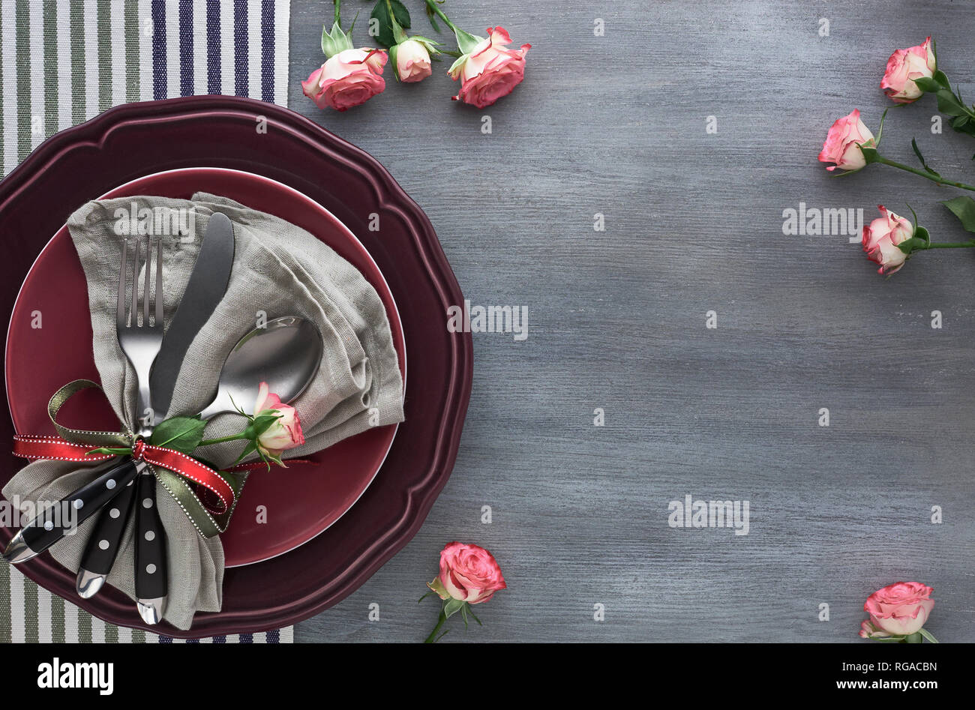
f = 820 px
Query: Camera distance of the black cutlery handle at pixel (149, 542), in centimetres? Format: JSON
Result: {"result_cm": 46.4}
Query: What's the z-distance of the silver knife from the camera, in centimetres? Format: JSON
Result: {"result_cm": 46.4}
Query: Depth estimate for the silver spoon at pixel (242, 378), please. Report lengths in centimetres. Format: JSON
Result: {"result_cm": 46.7}
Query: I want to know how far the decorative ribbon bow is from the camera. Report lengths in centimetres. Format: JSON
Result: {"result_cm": 44.5}
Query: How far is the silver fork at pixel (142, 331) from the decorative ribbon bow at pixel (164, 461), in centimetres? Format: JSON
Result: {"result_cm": 7.8}
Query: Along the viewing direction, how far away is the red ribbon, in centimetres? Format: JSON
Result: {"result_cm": 44.9}
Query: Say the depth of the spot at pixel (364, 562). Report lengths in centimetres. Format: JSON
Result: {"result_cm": 49.8}
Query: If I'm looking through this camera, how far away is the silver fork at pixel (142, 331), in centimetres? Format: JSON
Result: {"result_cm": 46.7}
